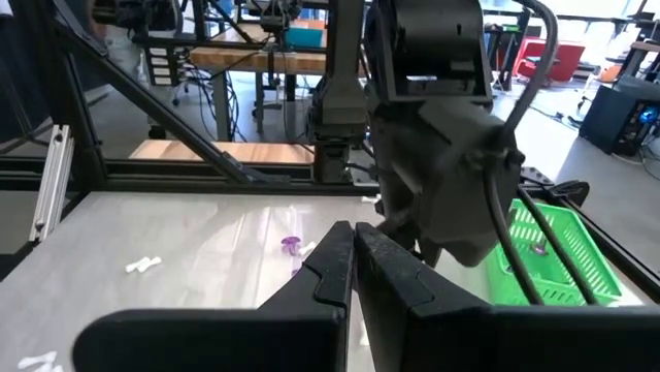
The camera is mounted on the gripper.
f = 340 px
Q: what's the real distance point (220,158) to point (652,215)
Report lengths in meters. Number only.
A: 2.66
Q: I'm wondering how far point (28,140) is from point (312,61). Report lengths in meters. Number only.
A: 2.27
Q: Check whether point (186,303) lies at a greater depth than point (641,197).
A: no
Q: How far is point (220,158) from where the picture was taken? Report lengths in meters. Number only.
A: 0.49
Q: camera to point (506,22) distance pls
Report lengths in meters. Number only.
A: 3.68
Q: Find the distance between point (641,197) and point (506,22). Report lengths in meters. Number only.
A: 2.38
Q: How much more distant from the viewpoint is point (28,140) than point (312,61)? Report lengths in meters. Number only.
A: 0.94
